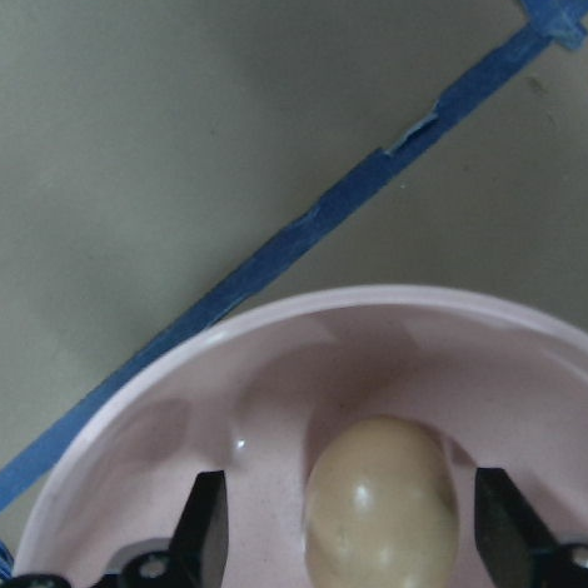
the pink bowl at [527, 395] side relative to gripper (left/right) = Right.
